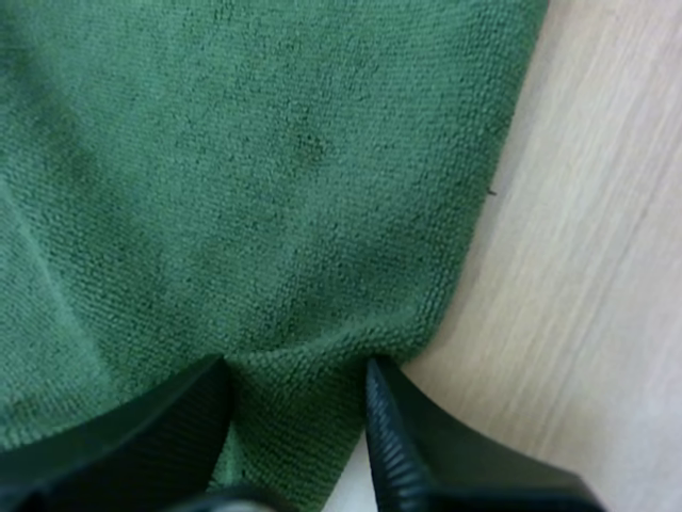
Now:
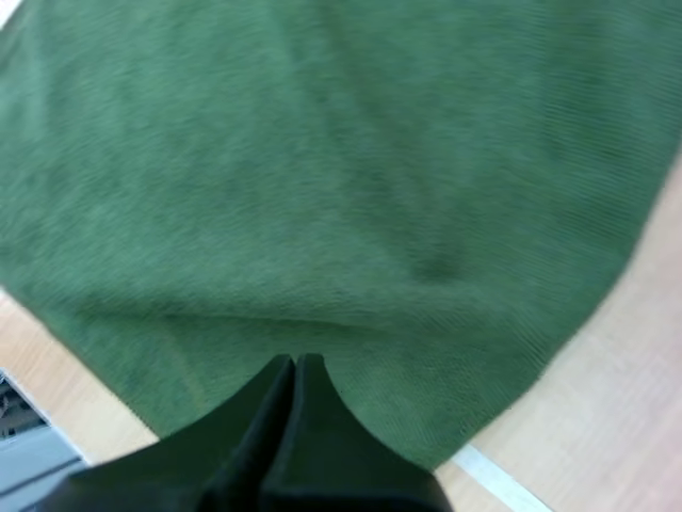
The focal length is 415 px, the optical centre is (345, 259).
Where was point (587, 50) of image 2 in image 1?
out of view
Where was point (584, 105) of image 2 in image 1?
out of view
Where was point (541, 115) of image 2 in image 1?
out of view
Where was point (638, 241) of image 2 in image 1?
out of view
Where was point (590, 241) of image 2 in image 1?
out of view
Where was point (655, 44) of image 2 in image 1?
out of view
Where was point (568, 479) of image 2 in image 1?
out of view
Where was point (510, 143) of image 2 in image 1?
out of view
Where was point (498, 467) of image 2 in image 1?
out of view
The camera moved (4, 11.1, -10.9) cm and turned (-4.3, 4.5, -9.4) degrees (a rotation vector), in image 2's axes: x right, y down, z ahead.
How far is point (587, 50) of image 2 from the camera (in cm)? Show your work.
Same point in image 1: out of view, so can't triangulate
Depth by eye ≈ 19.9 cm
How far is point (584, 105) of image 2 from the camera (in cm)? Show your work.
Same point in image 1: out of view, so can't triangulate
Depth by eye ≈ 19.8 cm
